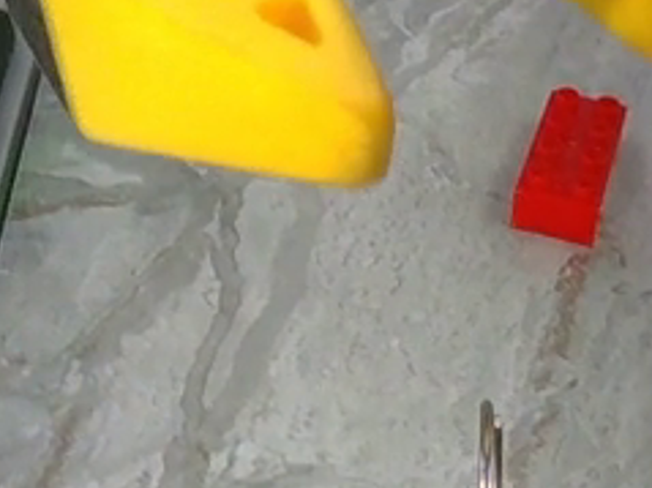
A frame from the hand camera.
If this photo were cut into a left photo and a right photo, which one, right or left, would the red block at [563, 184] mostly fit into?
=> right
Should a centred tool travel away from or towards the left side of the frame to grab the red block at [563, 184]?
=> away from
